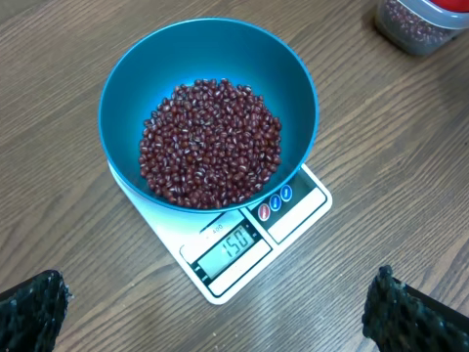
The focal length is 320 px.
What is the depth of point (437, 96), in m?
0.355
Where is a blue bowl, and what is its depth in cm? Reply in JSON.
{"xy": [203, 48], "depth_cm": 28.5}
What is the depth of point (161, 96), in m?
0.309
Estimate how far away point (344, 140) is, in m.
0.341
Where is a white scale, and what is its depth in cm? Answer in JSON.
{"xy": [223, 245], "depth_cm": 29.2}
